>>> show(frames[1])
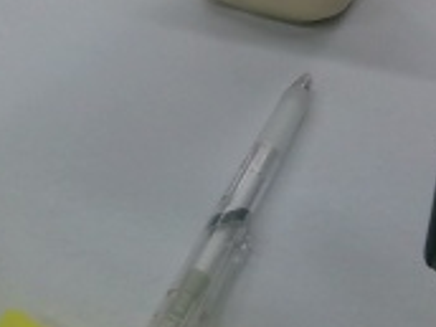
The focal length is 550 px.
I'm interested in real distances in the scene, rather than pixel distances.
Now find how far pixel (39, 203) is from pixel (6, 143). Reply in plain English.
The segment joining pixel (6, 143) and pixel (39, 203) has a length of 3.7 cm.

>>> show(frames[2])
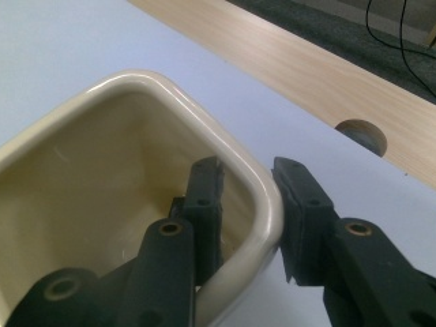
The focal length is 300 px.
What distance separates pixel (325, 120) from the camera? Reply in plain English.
From the viewpoint of this photo, pixel (325, 120) is 29.3 cm away.

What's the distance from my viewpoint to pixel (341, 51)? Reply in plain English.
The camera sees pixel (341, 51) at a depth of 124.5 cm.

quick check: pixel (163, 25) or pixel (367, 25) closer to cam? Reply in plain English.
Of pixel (163, 25) and pixel (367, 25), the lower depth value goes to pixel (163, 25).

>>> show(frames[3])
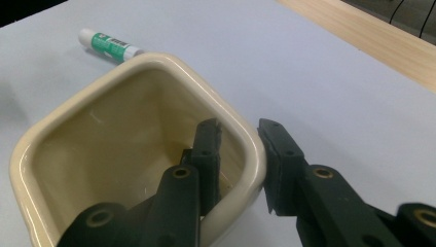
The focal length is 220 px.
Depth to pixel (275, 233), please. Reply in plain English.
Pixel (275, 233) has a depth from the camera of 18.4 cm.

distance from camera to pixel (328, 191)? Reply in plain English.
Looking through the camera, pixel (328, 191) is about 6.1 cm away.

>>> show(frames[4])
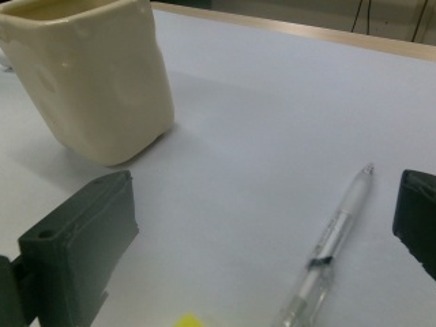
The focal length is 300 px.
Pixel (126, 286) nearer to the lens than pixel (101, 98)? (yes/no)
Yes

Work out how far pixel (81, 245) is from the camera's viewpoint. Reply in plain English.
Looking through the camera, pixel (81, 245) is about 6.6 cm away.

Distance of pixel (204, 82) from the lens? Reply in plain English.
Seen from the camera, pixel (204, 82) lies at a depth of 32.1 cm.

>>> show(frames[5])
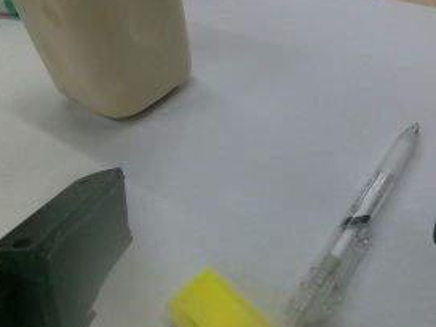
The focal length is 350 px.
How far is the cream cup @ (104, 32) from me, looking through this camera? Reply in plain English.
The image puts the cream cup @ (104, 32) at a depth of 19.2 cm.

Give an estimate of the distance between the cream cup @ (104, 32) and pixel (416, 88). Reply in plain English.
The estimated distance from pixel (416, 88) to the cream cup @ (104, 32) is 20.7 cm.

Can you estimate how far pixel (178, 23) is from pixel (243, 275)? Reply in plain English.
In the real scene, pixel (243, 275) and pixel (178, 23) are separated by 16.4 cm, point to point.

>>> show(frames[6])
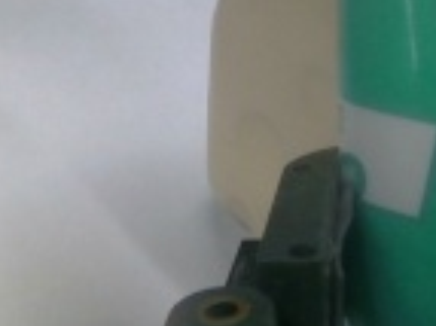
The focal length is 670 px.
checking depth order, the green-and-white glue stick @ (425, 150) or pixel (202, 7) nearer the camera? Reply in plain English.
Of the green-and-white glue stick @ (425, 150) and pixel (202, 7), the lower depth value goes to the green-and-white glue stick @ (425, 150).

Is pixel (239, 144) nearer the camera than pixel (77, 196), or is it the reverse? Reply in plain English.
The nearer to the camera, of pixel (239, 144) and pixel (77, 196), is pixel (239, 144).

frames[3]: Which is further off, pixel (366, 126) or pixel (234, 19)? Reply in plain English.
Of the pair pixel (366, 126) and pixel (234, 19), the one farther out is pixel (234, 19).

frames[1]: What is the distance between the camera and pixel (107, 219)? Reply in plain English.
Pixel (107, 219) has a depth from the camera of 18.4 cm.

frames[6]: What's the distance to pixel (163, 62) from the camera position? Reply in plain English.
Looking through the camera, pixel (163, 62) is about 31.0 cm away.

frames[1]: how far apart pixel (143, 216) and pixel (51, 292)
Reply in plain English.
The Euclidean distance from pixel (143, 216) to pixel (51, 292) measures 4.0 cm.

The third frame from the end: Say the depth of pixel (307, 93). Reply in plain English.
The estimated depth of pixel (307, 93) from the camera is 28.6 cm.

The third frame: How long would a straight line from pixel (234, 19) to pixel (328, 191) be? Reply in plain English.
From pixel (234, 19) to pixel (328, 191) it is 31.3 cm.

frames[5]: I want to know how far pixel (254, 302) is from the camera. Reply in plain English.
Pixel (254, 302) is at a depth of 14.2 cm.

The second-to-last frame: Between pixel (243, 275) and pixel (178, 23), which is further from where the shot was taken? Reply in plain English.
As for pixel (178, 23) and pixel (243, 275), the farther away is pixel (178, 23).

